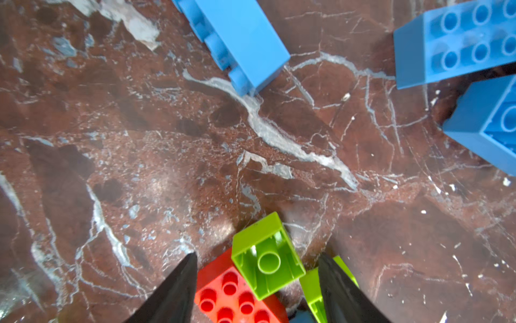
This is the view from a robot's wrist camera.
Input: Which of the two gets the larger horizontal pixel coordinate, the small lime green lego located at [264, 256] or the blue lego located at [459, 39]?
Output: the blue lego
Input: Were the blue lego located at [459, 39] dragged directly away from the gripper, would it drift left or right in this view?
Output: right
